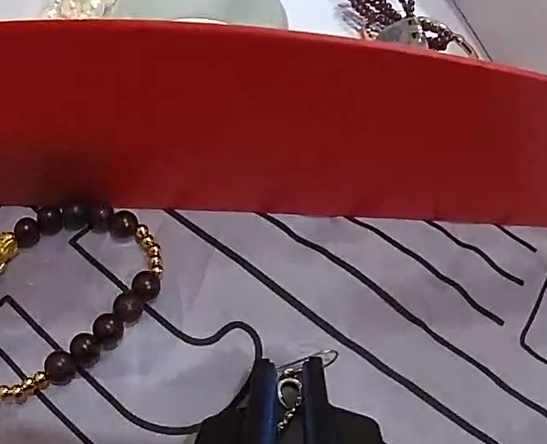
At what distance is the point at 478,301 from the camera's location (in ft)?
0.497

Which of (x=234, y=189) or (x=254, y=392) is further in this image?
(x=234, y=189)

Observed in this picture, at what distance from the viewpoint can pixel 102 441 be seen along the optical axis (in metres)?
0.111

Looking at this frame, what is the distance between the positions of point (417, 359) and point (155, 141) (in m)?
0.094

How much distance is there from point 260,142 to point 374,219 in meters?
0.052

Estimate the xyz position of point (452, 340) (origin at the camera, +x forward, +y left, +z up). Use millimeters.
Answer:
(142, -53, -35)

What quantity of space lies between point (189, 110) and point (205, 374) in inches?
2.60

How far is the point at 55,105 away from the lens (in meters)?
0.116

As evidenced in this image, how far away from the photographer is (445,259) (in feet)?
0.522

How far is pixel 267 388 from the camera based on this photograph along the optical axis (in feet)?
0.342

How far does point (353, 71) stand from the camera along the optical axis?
114mm

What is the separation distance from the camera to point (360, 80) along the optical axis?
11.7 cm

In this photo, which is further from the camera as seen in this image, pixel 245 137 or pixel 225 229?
pixel 225 229

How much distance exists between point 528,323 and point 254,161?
0.102m

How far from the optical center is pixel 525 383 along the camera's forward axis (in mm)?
137

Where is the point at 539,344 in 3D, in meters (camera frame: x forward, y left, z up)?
(0.146, -0.086, -0.039)

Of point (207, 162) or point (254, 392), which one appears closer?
point (254, 392)
